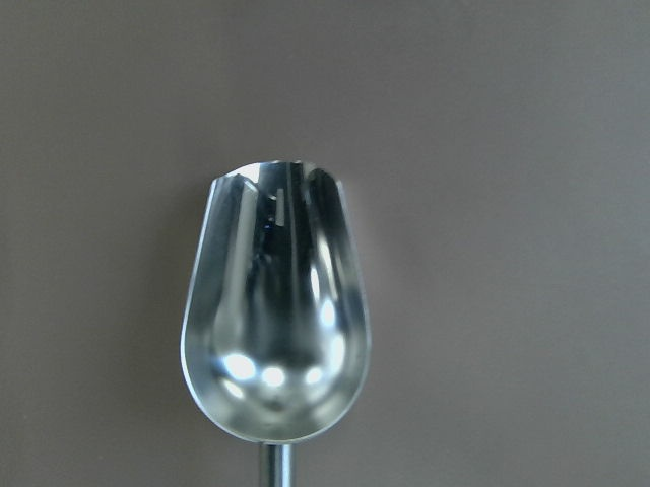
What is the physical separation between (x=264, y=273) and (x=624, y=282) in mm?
204

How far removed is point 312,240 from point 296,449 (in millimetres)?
134

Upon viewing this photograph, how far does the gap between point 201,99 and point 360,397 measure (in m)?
0.204

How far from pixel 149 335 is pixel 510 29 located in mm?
280

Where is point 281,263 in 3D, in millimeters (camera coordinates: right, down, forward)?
(-26, 12, 271)

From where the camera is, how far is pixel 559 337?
27.1 centimetres

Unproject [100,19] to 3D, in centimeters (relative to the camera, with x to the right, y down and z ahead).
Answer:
(-13.6, -13.4, 28.2)

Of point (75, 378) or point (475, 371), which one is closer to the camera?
point (475, 371)

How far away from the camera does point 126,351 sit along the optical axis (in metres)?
0.301

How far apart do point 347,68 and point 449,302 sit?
14.8 cm

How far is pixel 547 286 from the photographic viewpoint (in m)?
0.269

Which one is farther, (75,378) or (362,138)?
(75,378)

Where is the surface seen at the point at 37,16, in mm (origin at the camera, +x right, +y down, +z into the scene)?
(-177, -138, 285)

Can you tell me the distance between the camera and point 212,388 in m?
0.283

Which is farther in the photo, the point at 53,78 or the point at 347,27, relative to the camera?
the point at 53,78

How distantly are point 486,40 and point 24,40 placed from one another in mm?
276

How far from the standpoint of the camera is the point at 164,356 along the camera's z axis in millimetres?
298

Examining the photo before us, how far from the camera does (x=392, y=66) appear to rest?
0.267 m

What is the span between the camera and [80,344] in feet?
0.996

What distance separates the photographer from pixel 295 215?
0.273 m

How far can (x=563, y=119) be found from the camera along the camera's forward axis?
260mm
